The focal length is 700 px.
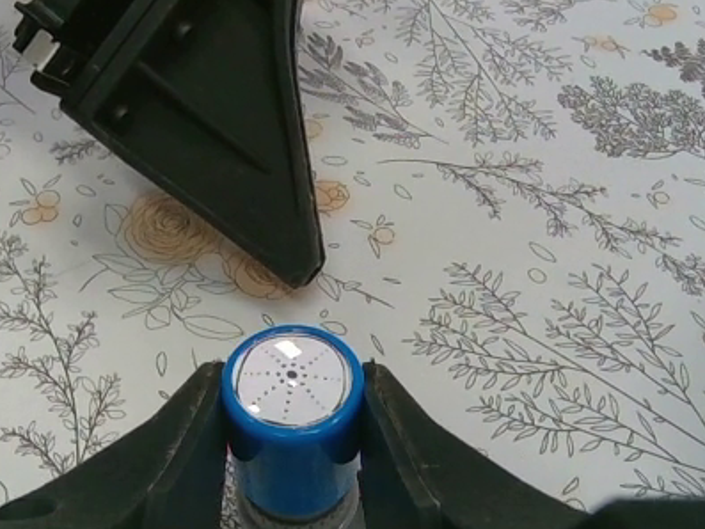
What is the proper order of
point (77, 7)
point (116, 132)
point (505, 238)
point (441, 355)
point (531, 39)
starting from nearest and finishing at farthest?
1. point (77, 7)
2. point (116, 132)
3. point (441, 355)
4. point (505, 238)
5. point (531, 39)

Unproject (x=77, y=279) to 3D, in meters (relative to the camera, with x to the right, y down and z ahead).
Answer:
(-0.096, 0.005, 0.236)

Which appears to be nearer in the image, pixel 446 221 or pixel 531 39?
pixel 446 221

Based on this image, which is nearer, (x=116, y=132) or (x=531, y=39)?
(x=116, y=132)

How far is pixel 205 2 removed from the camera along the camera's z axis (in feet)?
0.643

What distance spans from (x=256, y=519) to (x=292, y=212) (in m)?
0.095

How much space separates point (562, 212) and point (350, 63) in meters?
0.118

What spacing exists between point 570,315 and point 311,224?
0.308 feet

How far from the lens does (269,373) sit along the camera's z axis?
0.130 meters

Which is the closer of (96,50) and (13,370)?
(96,50)

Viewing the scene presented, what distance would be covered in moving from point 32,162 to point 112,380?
110 millimetres

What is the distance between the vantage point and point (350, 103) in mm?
302

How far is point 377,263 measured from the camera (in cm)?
24.8

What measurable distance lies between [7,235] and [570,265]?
20.3cm

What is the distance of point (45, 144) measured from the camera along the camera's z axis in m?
0.277

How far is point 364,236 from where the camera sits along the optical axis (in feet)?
0.838

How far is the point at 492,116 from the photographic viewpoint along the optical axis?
0.301 metres

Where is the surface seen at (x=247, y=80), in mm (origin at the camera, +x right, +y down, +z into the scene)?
(-31, -53, 202)

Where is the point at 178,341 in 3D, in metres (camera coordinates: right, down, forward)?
(-0.057, 0.025, 0.223)

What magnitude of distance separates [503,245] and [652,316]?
5.5 cm

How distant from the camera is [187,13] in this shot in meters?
0.193

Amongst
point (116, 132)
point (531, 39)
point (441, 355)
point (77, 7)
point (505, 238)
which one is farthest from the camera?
point (531, 39)

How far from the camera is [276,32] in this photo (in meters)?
0.197
